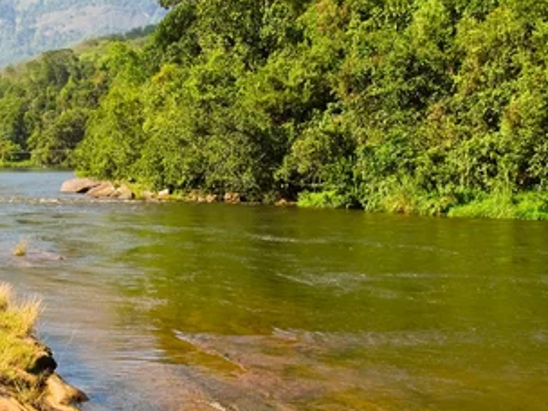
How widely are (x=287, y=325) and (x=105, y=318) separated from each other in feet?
14.2

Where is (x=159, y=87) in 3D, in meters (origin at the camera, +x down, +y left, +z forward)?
(-11.74, 11.43, 79.00)

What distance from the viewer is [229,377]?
13.8 metres

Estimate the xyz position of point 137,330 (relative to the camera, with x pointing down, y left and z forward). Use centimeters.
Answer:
(278, 302, 1731)

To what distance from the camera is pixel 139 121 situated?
7758 centimetres

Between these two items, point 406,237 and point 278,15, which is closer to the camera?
point 406,237

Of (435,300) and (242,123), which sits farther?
(242,123)

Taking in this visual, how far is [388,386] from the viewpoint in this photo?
1362 cm

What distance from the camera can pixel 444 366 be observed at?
15.0m

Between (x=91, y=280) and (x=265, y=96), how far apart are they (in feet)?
119

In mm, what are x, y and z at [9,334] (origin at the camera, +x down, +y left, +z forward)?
(2263, 4639, 13463)

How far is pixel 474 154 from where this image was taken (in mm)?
47188

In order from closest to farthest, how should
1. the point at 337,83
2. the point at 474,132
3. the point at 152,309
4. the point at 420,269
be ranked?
the point at 152,309, the point at 420,269, the point at 474,132, the point at 337,83

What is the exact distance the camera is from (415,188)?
48803mm

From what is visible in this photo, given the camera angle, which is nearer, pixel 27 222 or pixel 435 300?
pixel 435 300

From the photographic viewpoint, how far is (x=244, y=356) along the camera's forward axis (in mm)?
15405

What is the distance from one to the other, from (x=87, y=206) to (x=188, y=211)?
795 centimetres

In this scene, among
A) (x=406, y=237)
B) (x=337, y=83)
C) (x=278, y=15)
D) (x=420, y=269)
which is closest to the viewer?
(x=420, y=269)

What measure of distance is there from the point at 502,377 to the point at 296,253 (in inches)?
619

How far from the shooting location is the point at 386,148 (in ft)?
167

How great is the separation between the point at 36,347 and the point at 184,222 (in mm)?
28337

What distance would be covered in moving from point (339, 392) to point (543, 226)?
29.2 m

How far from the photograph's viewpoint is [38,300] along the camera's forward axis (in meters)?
18.2
